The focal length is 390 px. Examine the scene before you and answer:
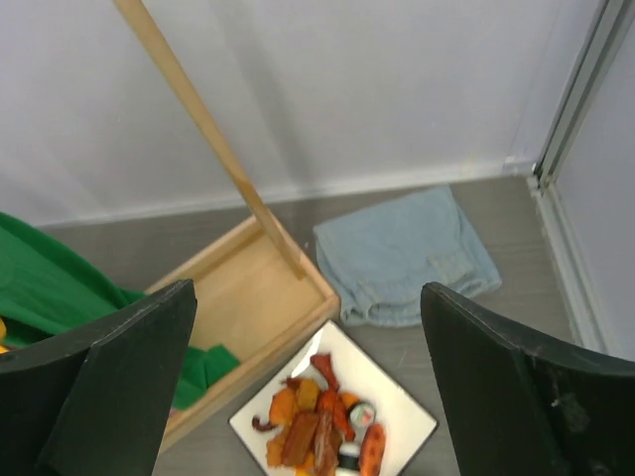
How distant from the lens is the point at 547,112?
599 mm

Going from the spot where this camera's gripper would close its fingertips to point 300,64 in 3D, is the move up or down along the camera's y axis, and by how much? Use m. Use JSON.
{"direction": "up", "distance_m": 0.267}

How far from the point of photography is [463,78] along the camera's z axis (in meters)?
0.554

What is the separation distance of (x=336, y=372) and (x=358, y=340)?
0.196ft

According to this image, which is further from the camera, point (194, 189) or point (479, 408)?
point (194, 189)

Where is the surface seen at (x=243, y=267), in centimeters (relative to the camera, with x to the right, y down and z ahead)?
(-12.7, 4.6, 72.2)

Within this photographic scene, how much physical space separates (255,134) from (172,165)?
0.181m

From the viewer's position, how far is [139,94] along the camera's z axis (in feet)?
1.926

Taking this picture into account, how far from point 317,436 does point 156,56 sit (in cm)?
47.9

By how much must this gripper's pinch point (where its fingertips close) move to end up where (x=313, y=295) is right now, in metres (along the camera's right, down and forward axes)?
(0.004, 0.070, 0.507)

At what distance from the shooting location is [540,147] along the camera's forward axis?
65.9cm

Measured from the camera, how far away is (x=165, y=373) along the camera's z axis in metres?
0.122

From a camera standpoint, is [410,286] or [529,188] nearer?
[410,286]

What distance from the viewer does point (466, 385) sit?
10.6 cm

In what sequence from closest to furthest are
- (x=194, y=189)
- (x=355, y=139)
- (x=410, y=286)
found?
(x=410, y=286)
(x=355, y=139)
(x=194, y=189)

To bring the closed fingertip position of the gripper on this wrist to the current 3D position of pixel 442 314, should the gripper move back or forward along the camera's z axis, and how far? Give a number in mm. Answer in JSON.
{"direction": "back", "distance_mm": 23}

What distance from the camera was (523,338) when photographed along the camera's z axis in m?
0.088

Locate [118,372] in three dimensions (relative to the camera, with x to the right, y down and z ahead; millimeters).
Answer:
(-46, 31, 93)

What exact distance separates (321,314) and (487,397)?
0.511 meters

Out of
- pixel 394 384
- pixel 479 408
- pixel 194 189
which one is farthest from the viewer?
pixel 194 189

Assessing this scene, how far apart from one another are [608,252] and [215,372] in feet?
1.894

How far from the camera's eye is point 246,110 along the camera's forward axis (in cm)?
61.5

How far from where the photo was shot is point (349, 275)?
62.9cm

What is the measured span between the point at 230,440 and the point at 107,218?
564mm

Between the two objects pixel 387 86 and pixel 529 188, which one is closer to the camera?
pixel 387 86

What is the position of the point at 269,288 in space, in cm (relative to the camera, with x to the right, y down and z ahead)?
(-7.5, 8.0, 68.5)

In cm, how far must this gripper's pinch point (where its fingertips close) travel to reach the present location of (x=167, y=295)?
5.1
